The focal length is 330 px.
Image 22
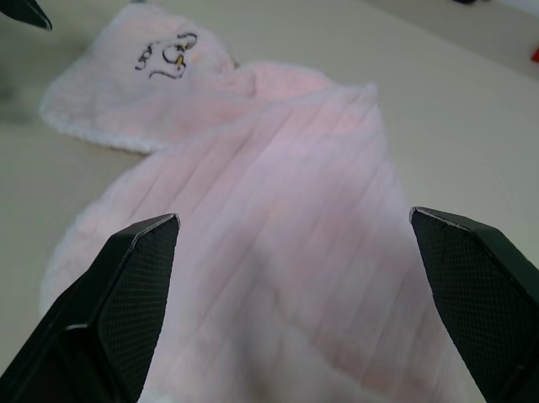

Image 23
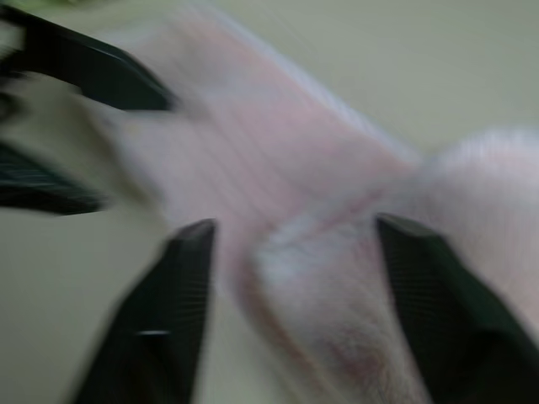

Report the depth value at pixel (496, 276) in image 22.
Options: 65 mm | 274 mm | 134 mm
65 mm
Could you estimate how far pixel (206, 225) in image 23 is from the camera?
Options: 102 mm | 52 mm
102 mm
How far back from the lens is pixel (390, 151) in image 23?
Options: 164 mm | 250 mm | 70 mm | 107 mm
164 mm
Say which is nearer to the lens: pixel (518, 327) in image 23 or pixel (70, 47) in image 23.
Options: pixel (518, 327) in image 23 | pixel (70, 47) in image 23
pixel (518, 327) in image 23
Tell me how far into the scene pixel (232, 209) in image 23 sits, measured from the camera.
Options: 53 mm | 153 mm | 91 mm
153 mm
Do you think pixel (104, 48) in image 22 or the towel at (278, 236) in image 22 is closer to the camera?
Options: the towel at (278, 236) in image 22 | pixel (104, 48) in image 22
the towel at (278, 236) in image 22
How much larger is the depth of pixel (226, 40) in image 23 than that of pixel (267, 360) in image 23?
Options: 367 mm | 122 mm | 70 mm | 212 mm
122 mm
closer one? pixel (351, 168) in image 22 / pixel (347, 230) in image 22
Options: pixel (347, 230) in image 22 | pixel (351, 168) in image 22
pixel (347, 230) in image 22
